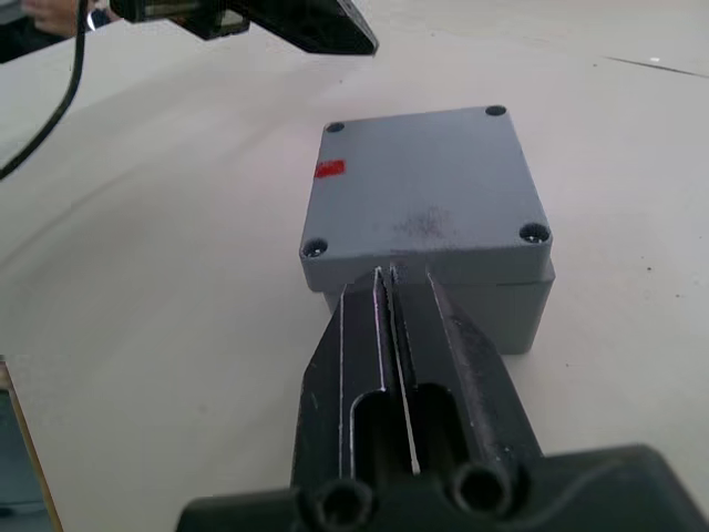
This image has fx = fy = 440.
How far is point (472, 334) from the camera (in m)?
0.075
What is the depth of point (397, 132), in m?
0.153
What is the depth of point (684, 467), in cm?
11.9
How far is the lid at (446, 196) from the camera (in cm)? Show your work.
Real size: about 6.5 cm
Edges: (310, 203), (536, 192)
Apparent size = sqrt((536 - 310)^2 + (203 - 192)^2) = 226 px
Depth = focal length * real size / apparent size = 440 * 6.5 / 226 = 12.7 cm
